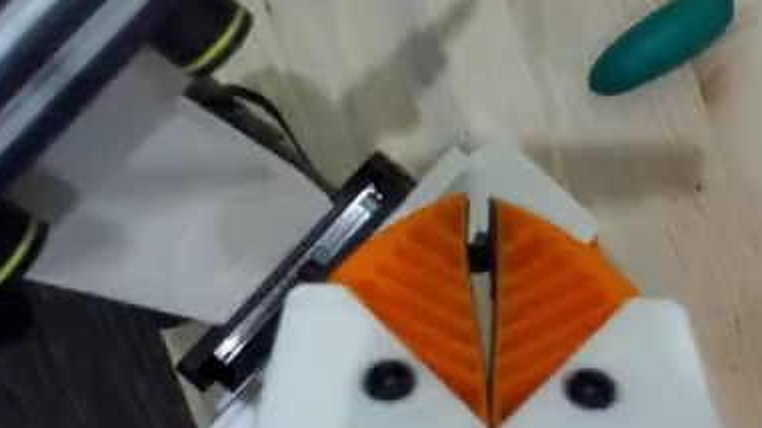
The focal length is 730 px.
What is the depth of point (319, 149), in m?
0.445
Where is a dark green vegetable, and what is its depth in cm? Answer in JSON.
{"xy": [665, 45], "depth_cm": 40.6}
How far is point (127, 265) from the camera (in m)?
0.196
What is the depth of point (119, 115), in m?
0.168
